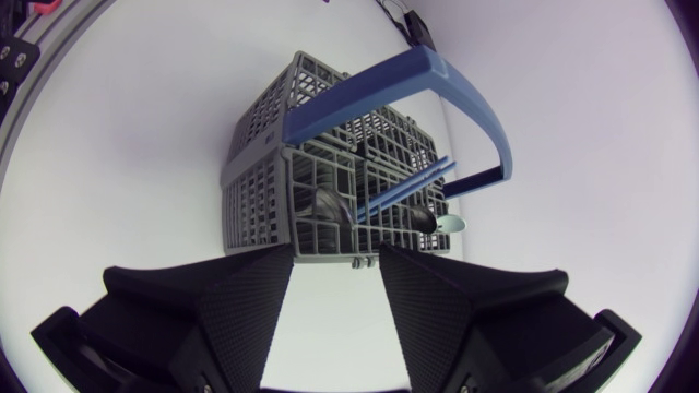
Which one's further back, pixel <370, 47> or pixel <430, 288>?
Pixel <370, 47> is more distant.
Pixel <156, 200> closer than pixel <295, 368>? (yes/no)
Yes
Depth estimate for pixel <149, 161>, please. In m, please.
Its depth is about 0.172 m.
